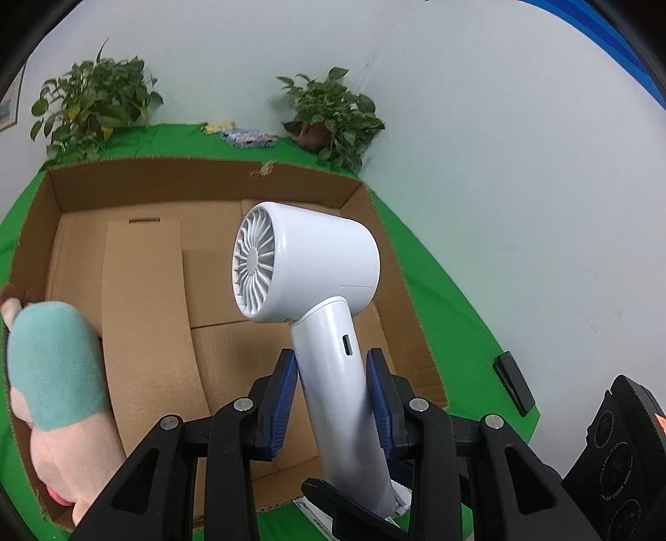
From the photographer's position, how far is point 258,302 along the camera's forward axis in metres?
0.11

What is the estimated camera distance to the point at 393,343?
0.35 m

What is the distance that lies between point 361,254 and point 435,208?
72.3 cm

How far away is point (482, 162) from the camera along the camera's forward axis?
563mm

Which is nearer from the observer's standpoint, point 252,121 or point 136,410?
point 136,410

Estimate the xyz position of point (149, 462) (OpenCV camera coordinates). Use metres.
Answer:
(-0.057, 0.053, 0.049)

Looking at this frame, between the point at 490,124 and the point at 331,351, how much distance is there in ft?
2.55

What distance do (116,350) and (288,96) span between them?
45.38 inches

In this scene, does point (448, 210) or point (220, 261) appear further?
point (448, 210)

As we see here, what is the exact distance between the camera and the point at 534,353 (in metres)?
0.49

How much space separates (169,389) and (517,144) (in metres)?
0.82

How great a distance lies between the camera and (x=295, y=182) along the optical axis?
0.33 meters

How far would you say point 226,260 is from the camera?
288 millimetres

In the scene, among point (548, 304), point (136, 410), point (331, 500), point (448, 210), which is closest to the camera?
point (331, 500)

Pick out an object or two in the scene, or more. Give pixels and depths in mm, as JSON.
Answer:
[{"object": "white hair dryer", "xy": [308, 266], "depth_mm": 101}, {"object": "open cardboard box", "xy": [200, 183], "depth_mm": 267}]

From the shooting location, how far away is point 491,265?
23.38 inches

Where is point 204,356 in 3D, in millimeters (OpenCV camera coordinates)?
(-131, 69, 233)

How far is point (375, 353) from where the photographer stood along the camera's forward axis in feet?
0.36
